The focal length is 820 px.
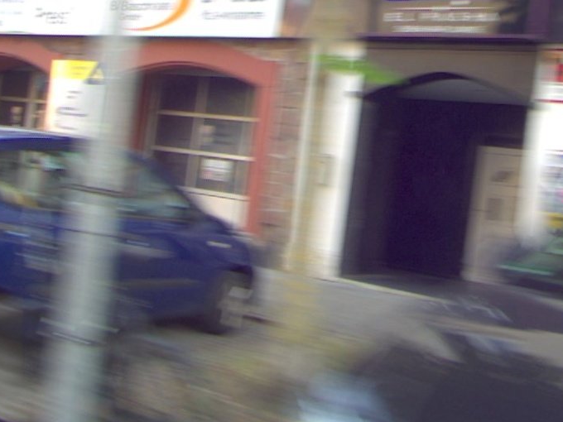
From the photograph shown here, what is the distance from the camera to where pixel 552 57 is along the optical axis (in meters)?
8.64

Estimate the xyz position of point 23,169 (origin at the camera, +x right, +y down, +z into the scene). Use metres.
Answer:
(-1.69, -0.27, 5.67)

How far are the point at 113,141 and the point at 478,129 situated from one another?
8.78 meters

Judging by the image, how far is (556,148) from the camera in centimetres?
858

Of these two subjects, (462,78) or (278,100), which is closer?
(462,78)

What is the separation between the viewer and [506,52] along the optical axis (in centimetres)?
893

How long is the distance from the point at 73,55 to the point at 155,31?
220 centimetres

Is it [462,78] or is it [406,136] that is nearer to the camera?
[462,78]

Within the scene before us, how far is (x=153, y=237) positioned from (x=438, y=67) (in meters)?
4.60

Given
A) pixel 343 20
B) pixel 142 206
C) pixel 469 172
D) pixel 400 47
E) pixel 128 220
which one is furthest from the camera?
pixel 469 172

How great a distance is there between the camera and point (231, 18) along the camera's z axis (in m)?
11.4

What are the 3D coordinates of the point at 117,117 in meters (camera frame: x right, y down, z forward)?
(-0.69, -0.39, 3.62)

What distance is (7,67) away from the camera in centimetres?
1603

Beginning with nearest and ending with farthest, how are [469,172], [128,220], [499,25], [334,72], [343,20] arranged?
[334,72] < [343,20] < [128,220] < [499,25] < [469,172]

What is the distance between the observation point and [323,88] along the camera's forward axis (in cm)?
470

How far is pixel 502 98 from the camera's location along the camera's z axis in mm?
10655

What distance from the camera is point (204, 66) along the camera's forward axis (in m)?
11.9

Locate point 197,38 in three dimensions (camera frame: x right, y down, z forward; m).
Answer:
(-1.15, -2.35, 11.73)

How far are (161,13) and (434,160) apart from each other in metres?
4.50

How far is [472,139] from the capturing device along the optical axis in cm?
1163

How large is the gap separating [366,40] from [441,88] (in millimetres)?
1359

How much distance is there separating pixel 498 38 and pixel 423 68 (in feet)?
3.72

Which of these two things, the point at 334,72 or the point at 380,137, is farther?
the point at 380,137
